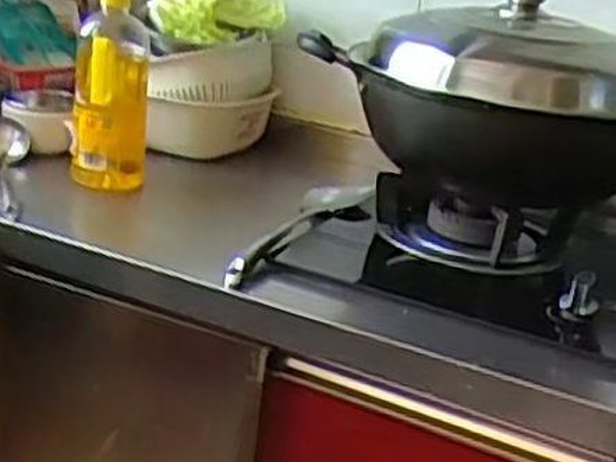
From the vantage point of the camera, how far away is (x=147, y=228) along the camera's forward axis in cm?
133.1

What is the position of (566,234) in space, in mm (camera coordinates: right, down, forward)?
(359, 5, 1299)

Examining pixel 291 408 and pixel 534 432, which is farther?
pixel 291 408

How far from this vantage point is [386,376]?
3.001ft

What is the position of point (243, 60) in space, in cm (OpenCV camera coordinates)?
(-9.5, -25.2, 139.7)

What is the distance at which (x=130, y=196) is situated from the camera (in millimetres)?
1316

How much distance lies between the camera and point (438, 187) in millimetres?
1109

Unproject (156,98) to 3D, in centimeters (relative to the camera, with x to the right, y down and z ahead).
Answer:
(-21.3, -18.8, 133.8)

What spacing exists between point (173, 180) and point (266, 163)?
160 millimetres

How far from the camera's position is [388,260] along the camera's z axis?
1150 millimetres

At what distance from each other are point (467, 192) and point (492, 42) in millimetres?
178

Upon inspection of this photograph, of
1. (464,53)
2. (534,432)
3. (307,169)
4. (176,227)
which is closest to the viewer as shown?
(534,432)

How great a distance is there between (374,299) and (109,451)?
409 millimetres

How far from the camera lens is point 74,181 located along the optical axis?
4.016 ft

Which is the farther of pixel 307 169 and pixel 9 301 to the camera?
pixel 307 169

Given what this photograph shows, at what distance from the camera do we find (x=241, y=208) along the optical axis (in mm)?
1391

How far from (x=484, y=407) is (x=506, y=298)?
0.861 ft

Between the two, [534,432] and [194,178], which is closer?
[534,432]

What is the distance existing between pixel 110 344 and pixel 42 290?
0.329 ft

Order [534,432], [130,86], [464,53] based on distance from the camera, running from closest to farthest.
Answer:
[534,432] → [464,53] → [130,86]

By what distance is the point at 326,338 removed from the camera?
923 mm

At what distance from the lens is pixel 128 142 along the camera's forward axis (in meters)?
1.22

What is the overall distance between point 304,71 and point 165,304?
63.5cm
